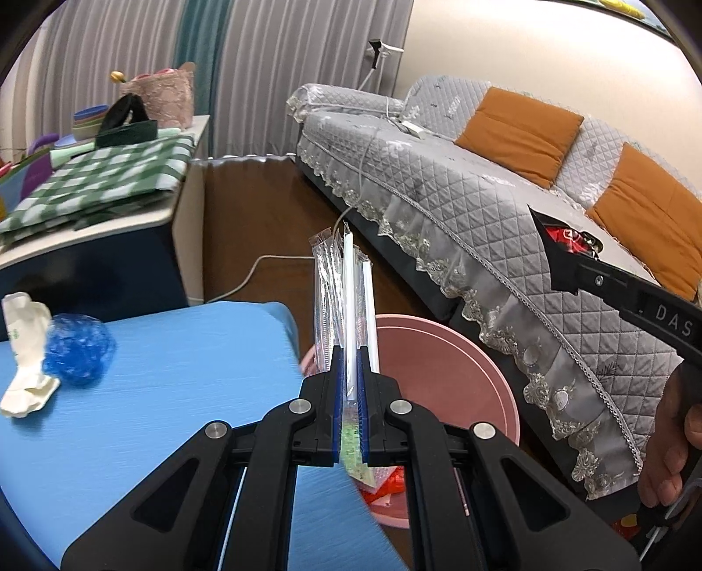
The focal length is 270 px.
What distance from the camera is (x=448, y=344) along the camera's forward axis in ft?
1.09

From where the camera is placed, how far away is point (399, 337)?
0.34 m

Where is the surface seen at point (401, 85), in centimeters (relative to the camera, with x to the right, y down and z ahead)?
(40.4, -162.5, 172.6)

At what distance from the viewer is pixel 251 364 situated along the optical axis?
0.687 feet

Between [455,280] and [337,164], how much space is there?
0.70 meters

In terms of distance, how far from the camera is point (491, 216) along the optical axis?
18.59 inches

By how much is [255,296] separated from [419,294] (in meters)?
0.45

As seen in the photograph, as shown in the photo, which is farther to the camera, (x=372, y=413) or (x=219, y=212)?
(x=219, y=212)

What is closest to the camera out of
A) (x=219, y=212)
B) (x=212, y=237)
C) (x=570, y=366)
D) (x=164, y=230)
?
(x=164, y=230)

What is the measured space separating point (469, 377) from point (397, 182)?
568 mm

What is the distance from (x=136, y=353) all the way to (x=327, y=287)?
195mm

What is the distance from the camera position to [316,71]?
153.8 centimetres

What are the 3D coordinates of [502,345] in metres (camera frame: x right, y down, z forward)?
(0.317, 0.124, 0.494)

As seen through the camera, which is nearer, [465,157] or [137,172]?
[137,172]

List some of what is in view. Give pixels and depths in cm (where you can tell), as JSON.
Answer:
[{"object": "blue plastic wad", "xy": [79, 349]}, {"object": "clear straw packet", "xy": [345, 286]}, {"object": "white crumpled wrapper", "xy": [24, 352]}, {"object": "pink bin", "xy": [492, 374], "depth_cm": 29.2}]

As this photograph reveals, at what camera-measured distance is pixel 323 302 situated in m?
0.14

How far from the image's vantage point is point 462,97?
3.690 ft

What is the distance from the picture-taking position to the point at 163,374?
0.18 meters
